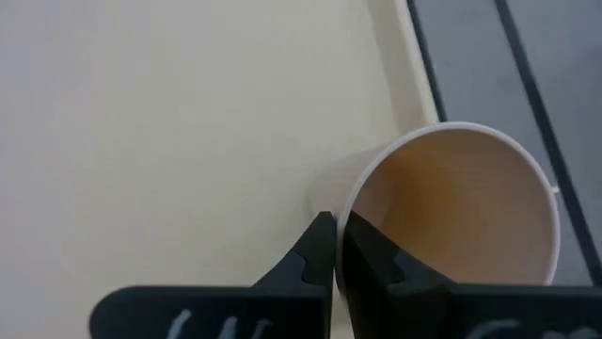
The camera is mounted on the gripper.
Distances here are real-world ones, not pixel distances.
How far apart, point to point, are the point at (576, 255) and the point at (377, 181)? A rough figure will do. Say it as you would aloud.
fifteen centimetres

The tan cup @ (451, 203) closer than the point at (222, 193)? (yes/no)
yes

Distance of the pale tray @ (169, 132) from camera < 30 centimetres? (yes/no)
yes

Determine whether the point at (74, 29) is located at a distance greater than 10 centimetres from the camera. (yes/no)
yes

the depth at the point at (255, 139)? A rough figure will do. Say it as you would aloud.
nineteen centimetres

